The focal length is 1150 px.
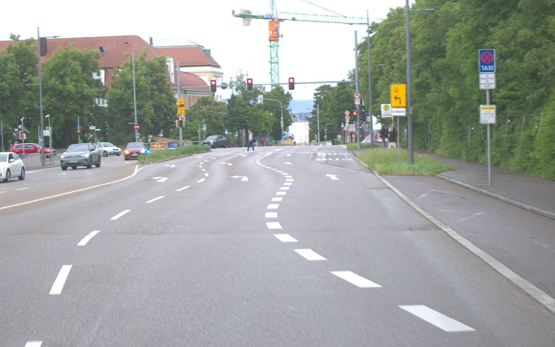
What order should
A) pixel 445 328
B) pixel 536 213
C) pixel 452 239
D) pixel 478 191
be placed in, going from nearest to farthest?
pixel 445 328
pixel 452 239
pixel 536 213
pixel 478 191

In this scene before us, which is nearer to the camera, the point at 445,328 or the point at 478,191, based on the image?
the point at 445,328

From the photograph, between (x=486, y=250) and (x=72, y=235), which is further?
(x=72, y=235)

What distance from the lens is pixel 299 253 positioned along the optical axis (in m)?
15.6

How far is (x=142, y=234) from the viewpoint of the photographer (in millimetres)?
19092

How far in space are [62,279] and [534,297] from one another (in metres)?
5.31

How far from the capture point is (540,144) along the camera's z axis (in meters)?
39.0

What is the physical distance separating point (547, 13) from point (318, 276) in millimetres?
33046

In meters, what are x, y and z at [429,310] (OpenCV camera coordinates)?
(1.38, 1.23, 10.41)

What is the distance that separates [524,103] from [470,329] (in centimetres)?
3353

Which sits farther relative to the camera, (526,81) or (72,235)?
(526,81)

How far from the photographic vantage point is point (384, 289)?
11.9 m

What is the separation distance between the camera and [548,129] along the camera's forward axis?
128ft

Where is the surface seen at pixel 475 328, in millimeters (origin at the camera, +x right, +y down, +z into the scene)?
(1617, 1251, 9349)

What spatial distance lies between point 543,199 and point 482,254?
31.1 feet

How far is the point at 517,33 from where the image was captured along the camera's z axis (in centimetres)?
4277

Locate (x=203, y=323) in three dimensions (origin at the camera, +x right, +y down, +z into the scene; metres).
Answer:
(-0.64, 1.28, 9.90)

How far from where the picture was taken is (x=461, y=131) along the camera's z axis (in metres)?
62.1

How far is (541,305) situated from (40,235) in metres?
10.9

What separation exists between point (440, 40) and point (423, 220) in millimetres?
53756

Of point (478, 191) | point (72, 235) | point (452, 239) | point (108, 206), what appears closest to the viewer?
point (452, 239)

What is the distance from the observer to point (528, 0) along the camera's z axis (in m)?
45.5

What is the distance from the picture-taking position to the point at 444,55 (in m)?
73.9
